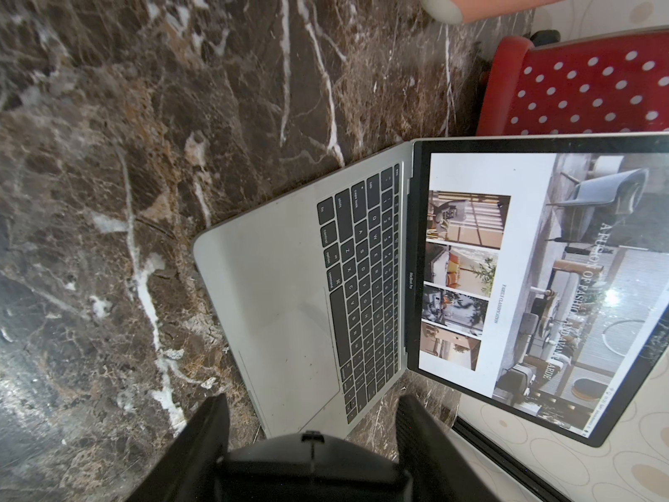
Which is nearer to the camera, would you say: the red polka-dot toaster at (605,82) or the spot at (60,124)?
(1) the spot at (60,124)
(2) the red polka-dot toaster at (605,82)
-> (1) the spot at (60,124)
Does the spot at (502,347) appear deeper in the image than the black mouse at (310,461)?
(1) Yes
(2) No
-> (1) Yes
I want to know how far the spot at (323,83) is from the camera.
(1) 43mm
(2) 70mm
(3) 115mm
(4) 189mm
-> (4) 189mm
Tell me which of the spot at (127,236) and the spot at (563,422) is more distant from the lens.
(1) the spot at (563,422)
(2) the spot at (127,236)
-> (1) the spot at (563,422)
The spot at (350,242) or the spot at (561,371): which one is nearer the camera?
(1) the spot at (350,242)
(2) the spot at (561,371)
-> (1) the spot at (350,242)
